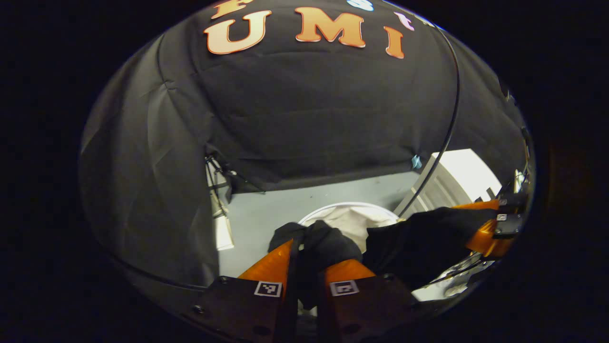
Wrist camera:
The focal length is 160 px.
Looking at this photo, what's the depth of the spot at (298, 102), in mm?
691mm
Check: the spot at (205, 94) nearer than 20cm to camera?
no
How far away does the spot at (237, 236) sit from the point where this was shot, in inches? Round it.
38in
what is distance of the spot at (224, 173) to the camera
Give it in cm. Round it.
100cm
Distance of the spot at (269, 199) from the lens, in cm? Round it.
121cm
